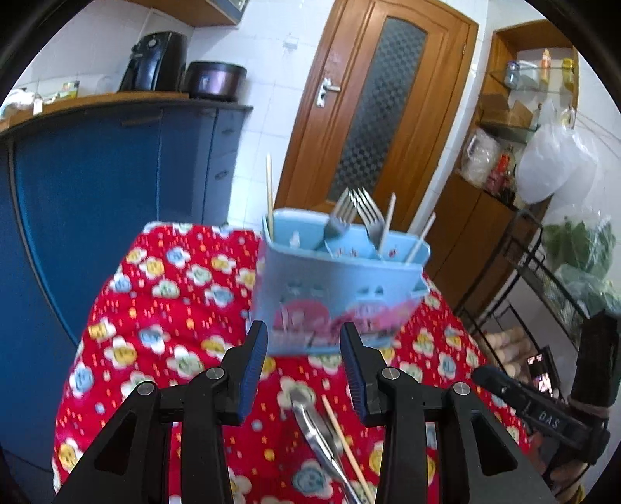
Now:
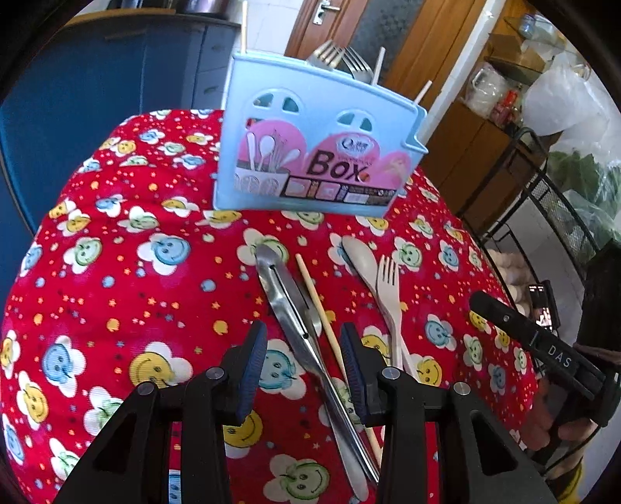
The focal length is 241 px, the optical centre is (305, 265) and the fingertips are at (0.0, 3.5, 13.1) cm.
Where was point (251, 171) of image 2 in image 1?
[284, 332]
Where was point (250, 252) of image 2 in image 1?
[286, 398]
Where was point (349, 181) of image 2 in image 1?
[364, 331]
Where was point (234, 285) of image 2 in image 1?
[276, 424]
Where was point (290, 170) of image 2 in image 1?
[315, 330]
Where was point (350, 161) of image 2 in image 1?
[365, 320]
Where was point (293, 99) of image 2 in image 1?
[319, 282]
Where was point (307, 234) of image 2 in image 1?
[330, 377]
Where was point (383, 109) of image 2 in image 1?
[393, 277]
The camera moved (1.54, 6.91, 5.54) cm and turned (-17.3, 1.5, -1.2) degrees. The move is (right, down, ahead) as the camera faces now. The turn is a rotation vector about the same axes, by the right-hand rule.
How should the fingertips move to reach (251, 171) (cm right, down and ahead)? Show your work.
Match in image 1: (284, 332)
Lens distortion: too large to triangulate
Estimated depth ≈ 17.6 cm
Right of the camera ≈ -4.3 cm
Down from the camera ≈ -7.4 cm
From the fingertips = (right, down, depth) − fingertips = (-4.3, -7.4, 17.6) − (0.0, 3.5, 13.1) = (-4.3, -10.9, 4.5) cm
If I closed now, would that point be between the fingertips? no
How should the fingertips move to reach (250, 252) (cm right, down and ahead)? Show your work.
Match in image 1: (286, 398)
Lens distortion: too large to triangulate
Estimated depth ≈ 17.4 cm
Right of the camera = (x − centre x) × depth / focal length = (250 − 305) × 17.4 / 241 = -4.0 cm
Down from the camera = (y − centre y) × depth / focal length = (252 − 265) × 17.4 / 241 = -0.9 cm
From the fingertips = (right, down, depth) − fingertips = (-4.0, -0.9, 17.4) − (0.0, 3.5, 13.1) = (-4.0, -4.4, 4.3) cm
If I closed now, would that point be between the fingertips? no
